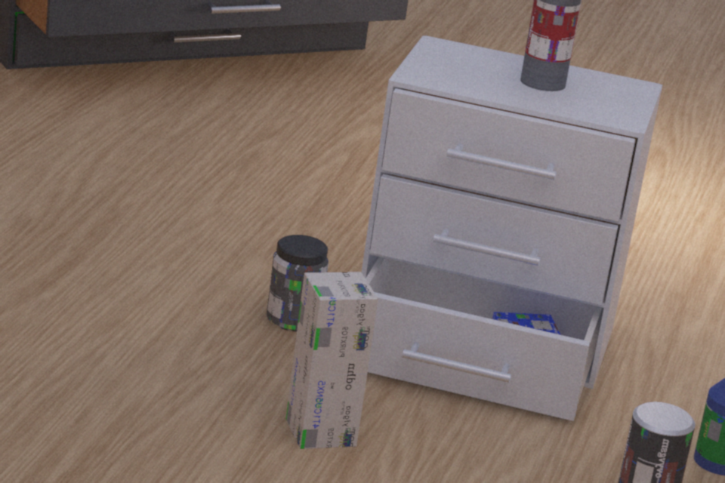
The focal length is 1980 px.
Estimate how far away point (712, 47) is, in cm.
398.6
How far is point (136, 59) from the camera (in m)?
3.489
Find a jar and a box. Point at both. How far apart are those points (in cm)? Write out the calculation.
Jar: pixel (291, 275), depth: about 260.7 cm
Box: pixel (331, 359), depth: about 233.1 cm
Difference across the image: about 11.0 cm
Depth difference = 260.7 - 233.1 = 27.6 cm
Distance = sqrt(difference across the image^2 + depth difference^2) = sqrt(11.0^2 + 27.6^2) = 29.7 cm
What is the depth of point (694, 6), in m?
4.224
